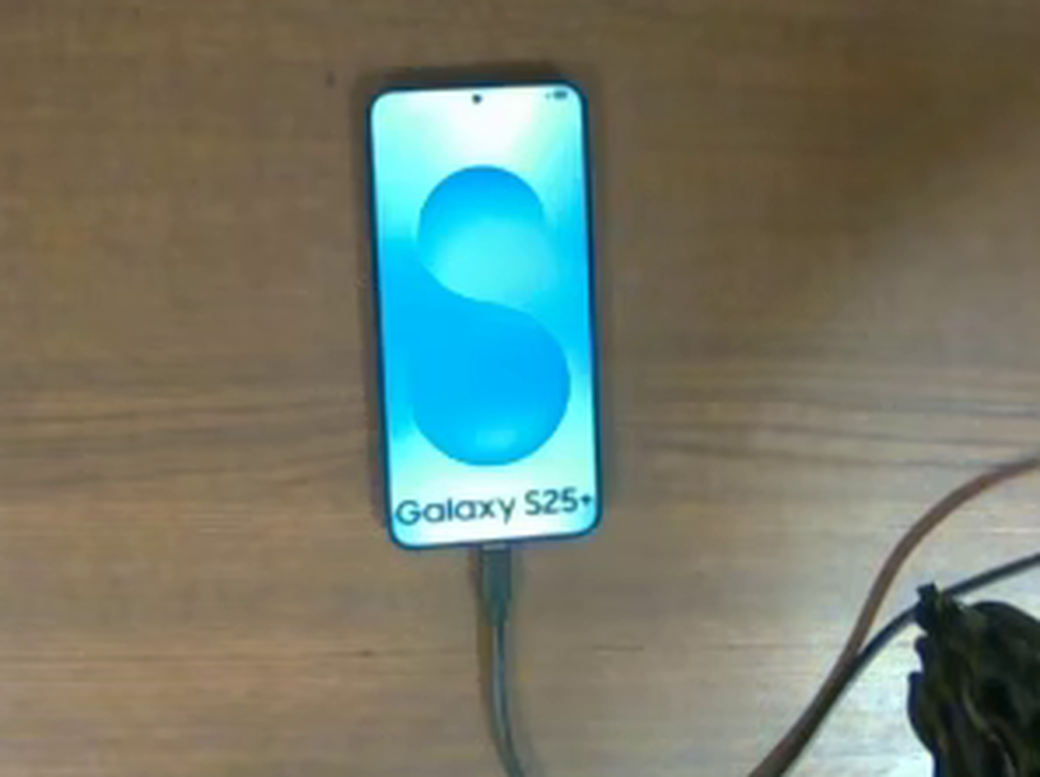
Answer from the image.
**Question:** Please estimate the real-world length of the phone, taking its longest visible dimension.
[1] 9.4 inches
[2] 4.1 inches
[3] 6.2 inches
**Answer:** [3]

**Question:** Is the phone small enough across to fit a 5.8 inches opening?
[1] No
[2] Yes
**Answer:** [2]

